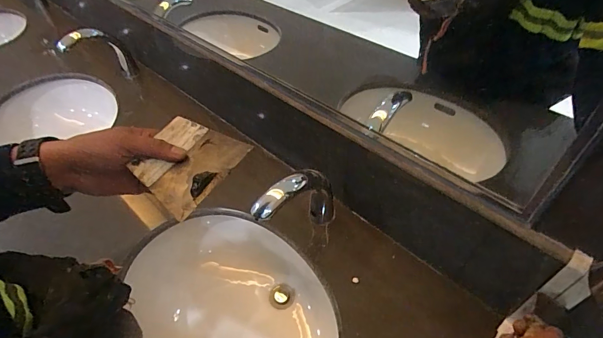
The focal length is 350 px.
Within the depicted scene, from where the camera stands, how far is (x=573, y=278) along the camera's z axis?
16.76 inches

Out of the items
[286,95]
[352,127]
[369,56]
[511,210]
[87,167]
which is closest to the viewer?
[87,167]

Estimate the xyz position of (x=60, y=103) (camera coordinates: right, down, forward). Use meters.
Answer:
(-0.793, -0.217, 1.148)

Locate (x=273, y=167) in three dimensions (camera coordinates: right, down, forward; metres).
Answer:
(-0.065, -0.005, 0.803)

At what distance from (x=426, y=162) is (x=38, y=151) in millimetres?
482

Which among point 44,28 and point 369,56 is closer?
point 369,56

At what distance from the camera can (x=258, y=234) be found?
815 mm

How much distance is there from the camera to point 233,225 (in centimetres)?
81.9

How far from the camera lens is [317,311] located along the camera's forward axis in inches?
30.36

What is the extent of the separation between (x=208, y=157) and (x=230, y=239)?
0.483 metres

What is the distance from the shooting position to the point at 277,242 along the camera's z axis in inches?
31.21

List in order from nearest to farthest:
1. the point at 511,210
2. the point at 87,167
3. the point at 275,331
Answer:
the point at 87,167 < the point at 511,210 < the point at 275,331

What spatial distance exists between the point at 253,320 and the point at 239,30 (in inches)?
45.10

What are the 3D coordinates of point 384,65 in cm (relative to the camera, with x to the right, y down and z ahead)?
(26.6, -33.2, 111.5)

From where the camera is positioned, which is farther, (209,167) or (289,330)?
(289,330)

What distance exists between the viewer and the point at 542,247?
1.438ft

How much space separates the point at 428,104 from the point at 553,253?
0.663 m

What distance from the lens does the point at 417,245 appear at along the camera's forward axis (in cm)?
64.5

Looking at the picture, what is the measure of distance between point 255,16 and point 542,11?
100.8 centimetres

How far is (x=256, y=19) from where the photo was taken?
1.419m

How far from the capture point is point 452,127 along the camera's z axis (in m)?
0.980

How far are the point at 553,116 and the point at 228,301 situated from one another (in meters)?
0.983

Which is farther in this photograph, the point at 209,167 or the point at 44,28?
the point at 44,28
